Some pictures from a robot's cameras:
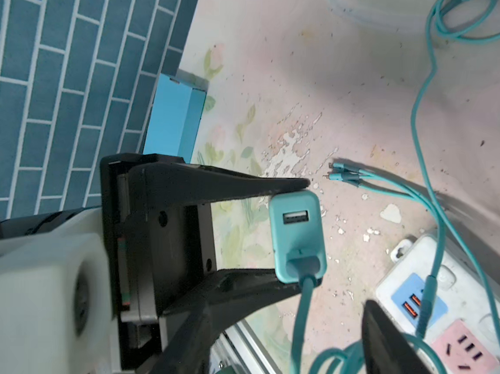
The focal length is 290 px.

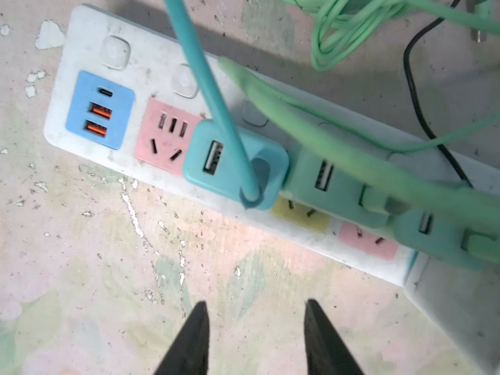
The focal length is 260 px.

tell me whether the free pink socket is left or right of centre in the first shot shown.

right

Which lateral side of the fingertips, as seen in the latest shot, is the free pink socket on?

left

